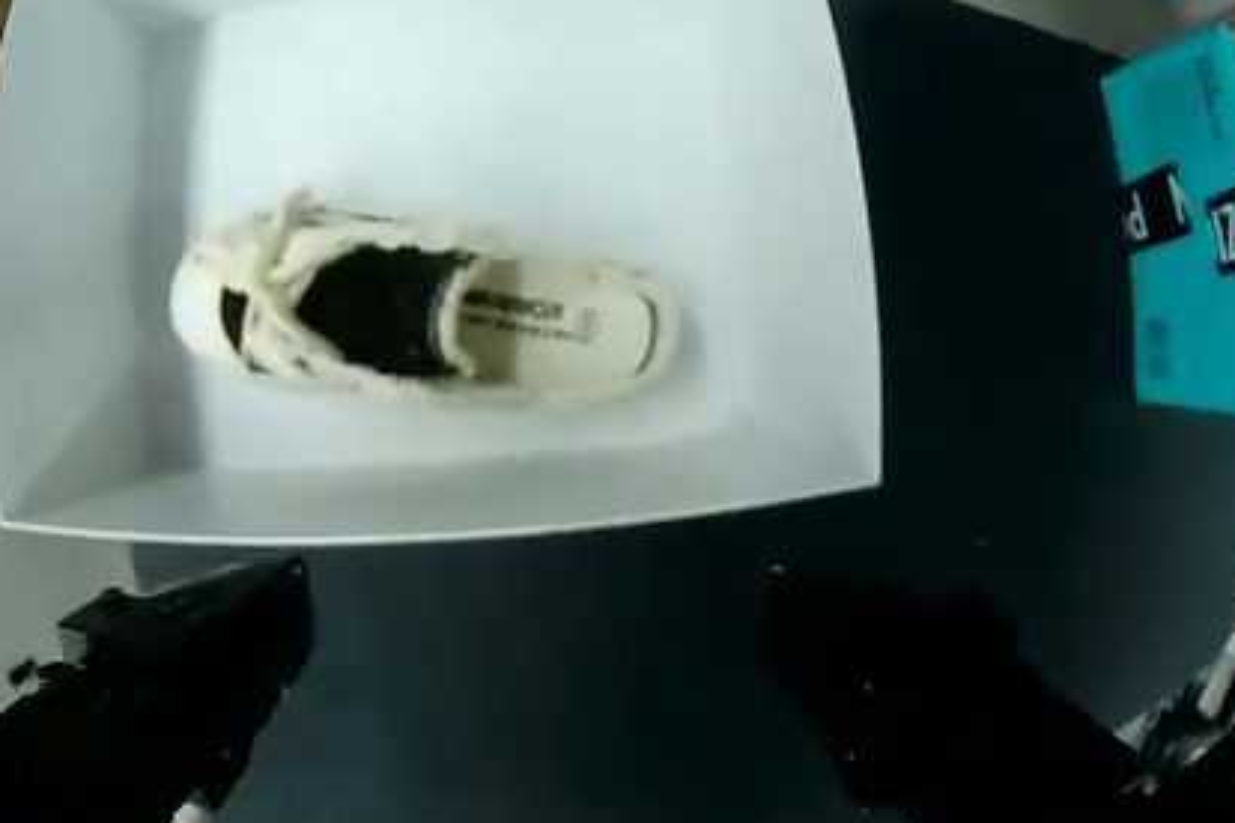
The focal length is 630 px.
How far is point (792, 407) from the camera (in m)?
0.282
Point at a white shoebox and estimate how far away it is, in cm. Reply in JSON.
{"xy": [538, 25], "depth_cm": 33.6}
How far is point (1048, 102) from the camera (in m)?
0.345
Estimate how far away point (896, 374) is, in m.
0.346
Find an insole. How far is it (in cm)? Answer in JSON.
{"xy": [553, 329], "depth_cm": 31.5}
